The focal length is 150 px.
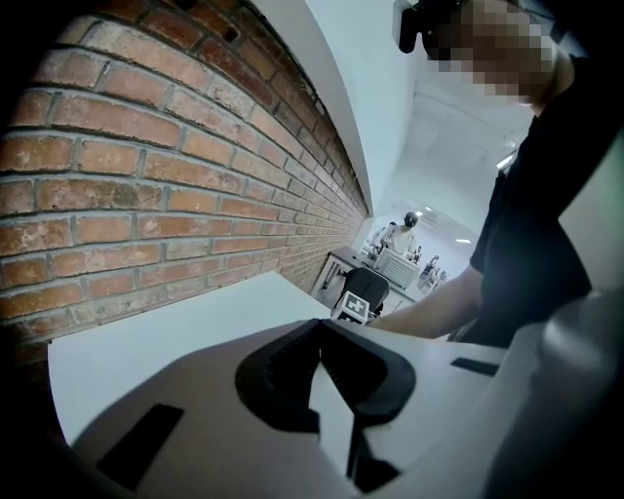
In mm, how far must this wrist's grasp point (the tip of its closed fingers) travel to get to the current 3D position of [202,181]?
349

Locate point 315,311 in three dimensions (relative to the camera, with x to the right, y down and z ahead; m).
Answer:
(0.005, 0.253, 0.569)

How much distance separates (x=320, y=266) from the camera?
151.1cm

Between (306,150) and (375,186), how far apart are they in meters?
1.062

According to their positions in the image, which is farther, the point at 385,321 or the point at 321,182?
the point at 321,182

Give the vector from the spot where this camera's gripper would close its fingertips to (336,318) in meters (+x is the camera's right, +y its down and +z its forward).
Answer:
(0.042, 0.099, 0.194)

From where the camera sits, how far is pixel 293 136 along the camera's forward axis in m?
0.403

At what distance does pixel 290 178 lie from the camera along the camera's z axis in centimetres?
49.9

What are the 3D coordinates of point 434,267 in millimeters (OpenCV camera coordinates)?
(4708, 730, 4824)

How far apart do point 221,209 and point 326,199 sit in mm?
629

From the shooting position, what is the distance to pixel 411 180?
7.941ft

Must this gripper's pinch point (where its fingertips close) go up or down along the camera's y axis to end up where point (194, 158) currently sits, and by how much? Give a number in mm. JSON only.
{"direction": "up", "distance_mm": 233}

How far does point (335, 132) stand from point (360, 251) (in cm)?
271.8

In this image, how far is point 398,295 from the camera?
1266 mm

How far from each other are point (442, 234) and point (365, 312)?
6.950 metres

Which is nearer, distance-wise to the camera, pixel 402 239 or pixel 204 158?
pixel 204 158

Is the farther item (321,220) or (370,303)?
(370,303)

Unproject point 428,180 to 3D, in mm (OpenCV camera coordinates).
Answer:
(2218, -1327, 2290)

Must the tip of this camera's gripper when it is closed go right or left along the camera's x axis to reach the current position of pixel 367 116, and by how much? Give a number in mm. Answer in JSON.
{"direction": "right", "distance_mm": 191}

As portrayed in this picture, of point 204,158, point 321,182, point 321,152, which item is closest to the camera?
point 204,158

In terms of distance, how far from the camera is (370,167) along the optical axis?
2.583 feet

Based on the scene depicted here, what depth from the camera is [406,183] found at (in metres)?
2.475

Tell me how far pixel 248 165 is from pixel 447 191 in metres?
3.411

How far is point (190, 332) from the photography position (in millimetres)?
266

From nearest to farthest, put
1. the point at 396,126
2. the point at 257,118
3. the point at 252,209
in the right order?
1. the point at 257,118
2. the point at 252,209
3. the point at 396,126

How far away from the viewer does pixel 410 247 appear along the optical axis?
6.344ft

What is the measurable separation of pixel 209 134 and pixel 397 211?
6.433 meters
